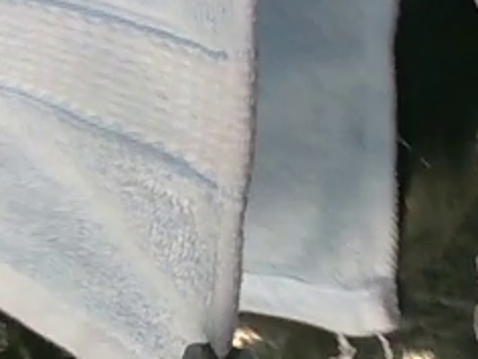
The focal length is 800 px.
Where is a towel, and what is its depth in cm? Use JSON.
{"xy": [321, 201], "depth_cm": 20.1}
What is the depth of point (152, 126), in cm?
20.0
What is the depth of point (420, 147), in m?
0.180
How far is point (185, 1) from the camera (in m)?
0.181
